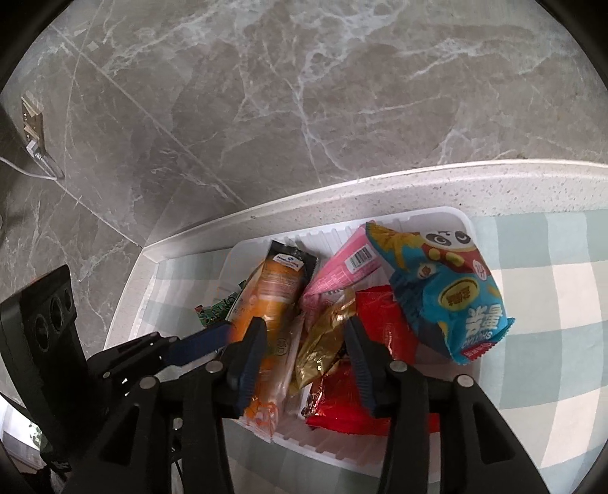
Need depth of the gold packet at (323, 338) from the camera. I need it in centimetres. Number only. 16.1
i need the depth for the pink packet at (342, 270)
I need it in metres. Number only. 0.176
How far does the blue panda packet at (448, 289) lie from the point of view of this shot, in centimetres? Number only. 9.7
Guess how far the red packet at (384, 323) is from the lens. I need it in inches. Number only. 5.2
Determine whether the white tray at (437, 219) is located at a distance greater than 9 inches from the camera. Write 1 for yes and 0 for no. 0
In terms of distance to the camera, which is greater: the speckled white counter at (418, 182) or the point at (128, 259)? point at (128, 259)
